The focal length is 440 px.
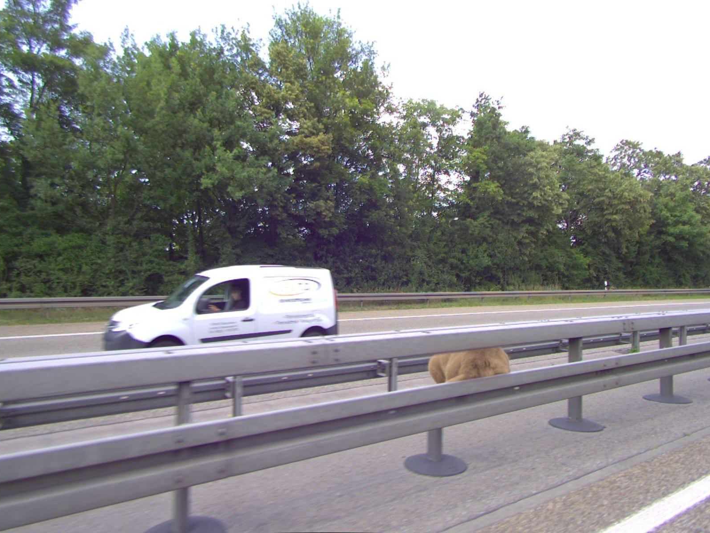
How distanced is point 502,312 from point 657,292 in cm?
2349

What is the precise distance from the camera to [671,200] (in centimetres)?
3964

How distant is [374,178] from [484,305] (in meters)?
8.07

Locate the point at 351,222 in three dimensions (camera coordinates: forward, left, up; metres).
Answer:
(21.92, 0.20, 2.09)

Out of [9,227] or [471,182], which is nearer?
[9,227]

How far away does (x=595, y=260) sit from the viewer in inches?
1393

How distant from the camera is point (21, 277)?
1454 centimetres

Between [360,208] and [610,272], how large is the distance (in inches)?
1030

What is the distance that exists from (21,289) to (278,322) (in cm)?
1384

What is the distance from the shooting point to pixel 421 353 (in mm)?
3413

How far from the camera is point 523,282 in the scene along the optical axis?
98.8ft

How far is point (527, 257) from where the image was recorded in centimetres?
3044

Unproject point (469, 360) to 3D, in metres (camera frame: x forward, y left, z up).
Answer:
(6.81, -1.75, -1.38)

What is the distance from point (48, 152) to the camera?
47.8 feet

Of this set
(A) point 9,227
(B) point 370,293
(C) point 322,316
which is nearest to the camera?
(C) point 322,316

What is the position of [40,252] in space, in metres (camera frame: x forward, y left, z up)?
(15.10, 11.33, 0.48)

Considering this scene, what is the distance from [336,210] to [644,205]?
26.3 m

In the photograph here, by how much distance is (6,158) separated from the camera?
16.9 meters

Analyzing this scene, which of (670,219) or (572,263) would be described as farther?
(670,219)

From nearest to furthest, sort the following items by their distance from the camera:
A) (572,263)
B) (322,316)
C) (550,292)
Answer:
(322,316) < (550,292) < (572,263)

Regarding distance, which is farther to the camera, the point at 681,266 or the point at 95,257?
the point at 681,266

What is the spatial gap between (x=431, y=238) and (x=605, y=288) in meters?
13.4

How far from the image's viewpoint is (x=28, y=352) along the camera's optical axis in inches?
340
